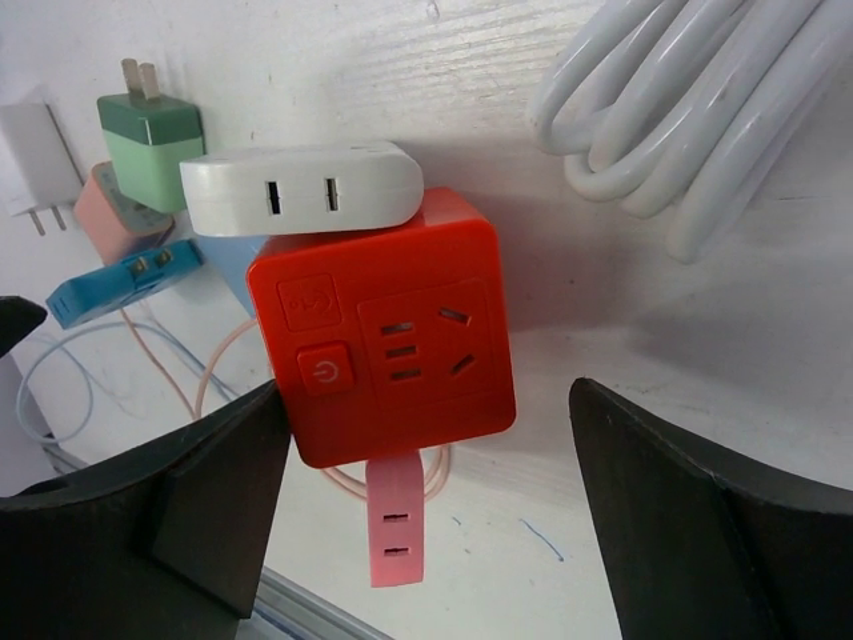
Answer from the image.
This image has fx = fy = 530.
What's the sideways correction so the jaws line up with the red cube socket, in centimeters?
left 1.1 cm
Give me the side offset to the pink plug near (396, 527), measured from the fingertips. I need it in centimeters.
left 1.1 cm
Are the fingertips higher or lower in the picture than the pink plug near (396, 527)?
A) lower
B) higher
B
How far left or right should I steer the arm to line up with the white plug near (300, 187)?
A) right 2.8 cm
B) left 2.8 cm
B
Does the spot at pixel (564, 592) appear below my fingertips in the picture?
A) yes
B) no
A
